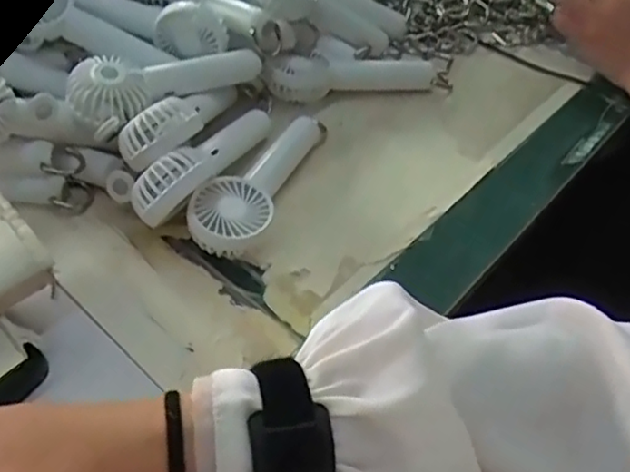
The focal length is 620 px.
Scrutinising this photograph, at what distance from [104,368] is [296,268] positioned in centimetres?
13.8

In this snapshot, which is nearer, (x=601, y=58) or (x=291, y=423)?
(x=291, y=423)

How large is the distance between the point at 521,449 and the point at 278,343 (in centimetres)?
16.8

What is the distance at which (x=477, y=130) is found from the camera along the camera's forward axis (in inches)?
20.49

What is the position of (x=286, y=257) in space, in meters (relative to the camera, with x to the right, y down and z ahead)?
(-0.020, 0.015, 0.434)

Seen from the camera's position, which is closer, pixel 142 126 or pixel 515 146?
pixel 142 126

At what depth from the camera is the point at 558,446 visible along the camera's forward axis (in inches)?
10.67

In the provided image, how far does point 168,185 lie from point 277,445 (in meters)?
0.195

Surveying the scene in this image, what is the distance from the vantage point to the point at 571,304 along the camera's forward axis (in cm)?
30.3

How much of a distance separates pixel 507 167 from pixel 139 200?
0.291 metres

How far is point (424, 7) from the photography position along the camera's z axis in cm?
62.8

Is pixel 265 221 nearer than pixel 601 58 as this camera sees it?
Yes

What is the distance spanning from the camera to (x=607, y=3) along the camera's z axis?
1.808 feet

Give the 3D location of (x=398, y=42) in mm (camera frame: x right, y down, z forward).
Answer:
(81, -187, 601)

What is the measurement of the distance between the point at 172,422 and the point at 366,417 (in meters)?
0.081

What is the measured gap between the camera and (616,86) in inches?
22.35

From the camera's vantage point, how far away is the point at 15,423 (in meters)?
0.259

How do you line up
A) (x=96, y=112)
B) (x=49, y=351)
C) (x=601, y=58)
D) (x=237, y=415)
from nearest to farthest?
(x=237, y=415)
(x=49, y=351)
(x=96, y=112)
(x=601, y=58)

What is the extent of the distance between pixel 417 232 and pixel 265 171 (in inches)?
4.66

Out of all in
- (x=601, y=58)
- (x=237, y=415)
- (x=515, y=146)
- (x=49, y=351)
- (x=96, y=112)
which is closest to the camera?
(x=237, y=415)

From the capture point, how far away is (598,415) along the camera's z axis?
10.47 inches

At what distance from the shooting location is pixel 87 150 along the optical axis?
45.5 centimetres

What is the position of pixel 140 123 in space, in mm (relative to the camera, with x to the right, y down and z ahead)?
(-114, -73, 409)
